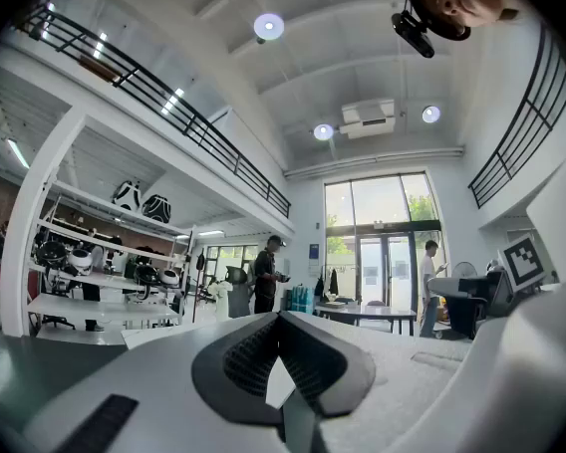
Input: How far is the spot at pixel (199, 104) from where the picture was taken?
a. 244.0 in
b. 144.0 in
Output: b. 144.0 in
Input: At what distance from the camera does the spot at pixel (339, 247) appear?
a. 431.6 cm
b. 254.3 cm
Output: a. 431.6 cm
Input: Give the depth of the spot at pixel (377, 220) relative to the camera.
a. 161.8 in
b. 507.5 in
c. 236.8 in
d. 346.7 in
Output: a. 161.8 in
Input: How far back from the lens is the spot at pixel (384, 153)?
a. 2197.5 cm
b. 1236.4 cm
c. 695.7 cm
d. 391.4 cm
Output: d. 391.4 cm
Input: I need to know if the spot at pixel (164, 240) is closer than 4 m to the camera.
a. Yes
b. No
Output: b. No
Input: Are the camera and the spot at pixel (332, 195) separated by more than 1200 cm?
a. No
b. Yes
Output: a. No
